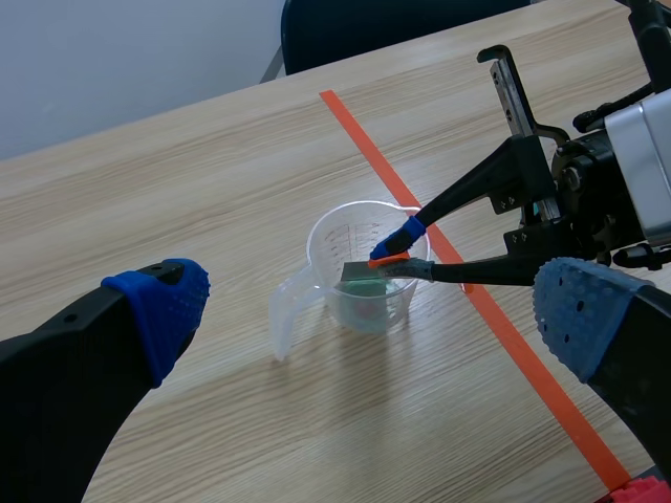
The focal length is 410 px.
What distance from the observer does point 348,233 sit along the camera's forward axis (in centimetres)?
35.7

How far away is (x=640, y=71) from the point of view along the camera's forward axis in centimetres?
56.8

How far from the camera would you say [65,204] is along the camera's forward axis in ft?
1.55

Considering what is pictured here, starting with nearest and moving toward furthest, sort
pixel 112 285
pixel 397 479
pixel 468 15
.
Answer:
pixel 112 285
pixel 397 479
pixel 468 15

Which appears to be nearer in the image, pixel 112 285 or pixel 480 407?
pixel 112 285

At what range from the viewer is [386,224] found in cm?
34.8

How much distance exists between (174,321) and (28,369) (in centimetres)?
3.7

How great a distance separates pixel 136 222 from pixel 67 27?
22.81 inches

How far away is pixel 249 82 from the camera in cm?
111.7

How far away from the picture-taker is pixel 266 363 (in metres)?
0.36

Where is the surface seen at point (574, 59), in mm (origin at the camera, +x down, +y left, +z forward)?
(-293, -343, 594)

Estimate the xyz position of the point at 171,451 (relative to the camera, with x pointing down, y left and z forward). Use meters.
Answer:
(0.150, 0.131, 0.319)

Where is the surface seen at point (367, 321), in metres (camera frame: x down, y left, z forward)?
(0.051, -0.024, 0.341)

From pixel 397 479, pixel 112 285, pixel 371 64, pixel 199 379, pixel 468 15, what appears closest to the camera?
pixel 112 285

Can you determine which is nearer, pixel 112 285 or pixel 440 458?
pixel 112 285

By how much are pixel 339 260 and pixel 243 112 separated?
0.971ft

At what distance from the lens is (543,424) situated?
316mm

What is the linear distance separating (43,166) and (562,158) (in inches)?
22.76

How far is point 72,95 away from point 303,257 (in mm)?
693

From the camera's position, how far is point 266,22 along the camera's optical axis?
1.01 meters

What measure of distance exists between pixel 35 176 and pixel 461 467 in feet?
1.86

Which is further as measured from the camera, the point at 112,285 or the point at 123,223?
the point at 123,223

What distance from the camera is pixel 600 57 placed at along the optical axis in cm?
59.5
